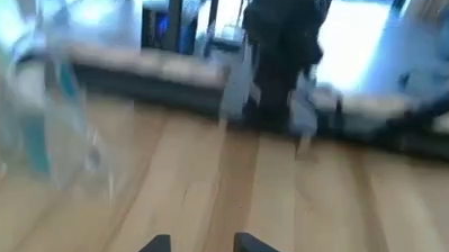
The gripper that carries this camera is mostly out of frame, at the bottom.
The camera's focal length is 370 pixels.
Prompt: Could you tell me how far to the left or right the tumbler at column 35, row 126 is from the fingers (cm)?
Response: Lining my fingers up with the tumbler at column 35, row 126 takes a sideways move of 13.7 cm left.

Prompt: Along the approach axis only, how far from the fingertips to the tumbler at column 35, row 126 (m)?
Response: To be level with the tumbler at column 35, row 126, the gripper must still advance 0.235 m.

